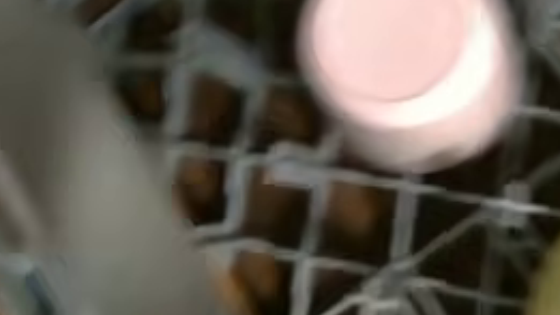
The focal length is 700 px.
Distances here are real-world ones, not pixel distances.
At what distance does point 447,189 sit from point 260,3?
121 mm

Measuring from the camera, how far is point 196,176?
332mm

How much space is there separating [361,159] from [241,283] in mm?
81

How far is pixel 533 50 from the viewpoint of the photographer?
0.934 feet

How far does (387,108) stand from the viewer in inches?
8.29

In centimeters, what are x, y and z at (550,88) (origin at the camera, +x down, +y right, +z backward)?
(-2.8, 11.1, -28.6)

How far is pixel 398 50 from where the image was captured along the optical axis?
0.685 ft

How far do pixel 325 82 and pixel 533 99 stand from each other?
11.4 cm

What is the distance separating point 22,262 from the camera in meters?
0.266

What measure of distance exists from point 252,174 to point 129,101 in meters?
0.073

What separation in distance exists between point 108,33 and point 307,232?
5.63 inches

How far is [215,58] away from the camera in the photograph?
1.076ft

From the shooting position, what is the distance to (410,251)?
29.9cm

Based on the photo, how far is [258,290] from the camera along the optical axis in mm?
322

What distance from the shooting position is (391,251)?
11.79 inches

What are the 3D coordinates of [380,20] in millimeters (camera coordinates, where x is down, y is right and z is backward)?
(-41, 30, -210)

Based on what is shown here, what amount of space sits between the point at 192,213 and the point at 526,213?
150mm

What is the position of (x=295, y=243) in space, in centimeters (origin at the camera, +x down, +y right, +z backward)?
(3.9, 0.7, -31.8)
